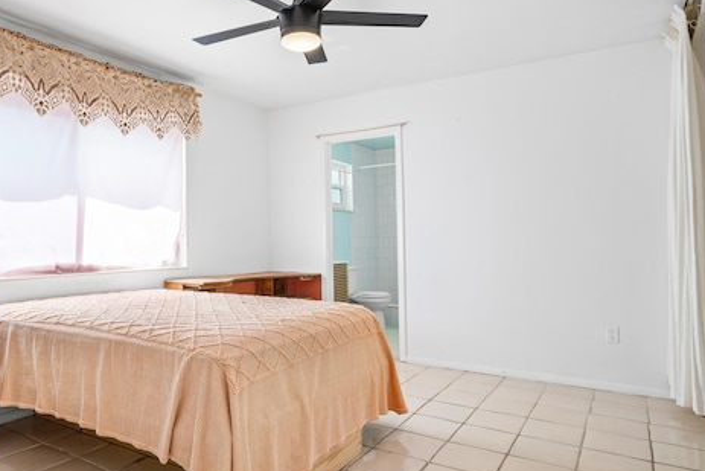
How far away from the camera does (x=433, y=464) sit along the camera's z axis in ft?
7.85

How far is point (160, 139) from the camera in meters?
3.79

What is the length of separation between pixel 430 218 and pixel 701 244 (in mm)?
1945

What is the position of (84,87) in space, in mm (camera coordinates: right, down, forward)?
(-1838, -1013, 3051)

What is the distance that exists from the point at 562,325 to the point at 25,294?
3.83 meters

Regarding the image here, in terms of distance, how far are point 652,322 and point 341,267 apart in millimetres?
2881

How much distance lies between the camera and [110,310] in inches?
96.3

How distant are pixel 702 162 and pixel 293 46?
232 cm

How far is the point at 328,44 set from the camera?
339cm

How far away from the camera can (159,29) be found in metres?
3.00

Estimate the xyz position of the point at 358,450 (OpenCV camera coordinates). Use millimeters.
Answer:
(22, 1113, 2473)

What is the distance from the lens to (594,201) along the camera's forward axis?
3.71 metres

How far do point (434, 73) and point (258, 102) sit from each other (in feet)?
5.94

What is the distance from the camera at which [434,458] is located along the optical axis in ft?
8.08

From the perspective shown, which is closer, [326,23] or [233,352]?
[233,352]

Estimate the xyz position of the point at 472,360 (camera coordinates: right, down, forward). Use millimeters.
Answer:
(992, 1049, 4112)

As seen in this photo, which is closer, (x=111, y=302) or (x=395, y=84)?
(x=111, y=302)

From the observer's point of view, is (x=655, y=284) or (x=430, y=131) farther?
(x=430, y=131)

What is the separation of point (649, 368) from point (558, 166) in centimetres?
156

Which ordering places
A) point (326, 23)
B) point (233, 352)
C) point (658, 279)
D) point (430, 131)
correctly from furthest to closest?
point (430, 131) > point (658, 279) > point (326, 23) > point (233, 352)

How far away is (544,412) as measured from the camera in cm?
317

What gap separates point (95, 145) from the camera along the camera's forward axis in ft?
10.9

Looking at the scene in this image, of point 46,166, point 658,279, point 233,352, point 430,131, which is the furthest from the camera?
point 430,131
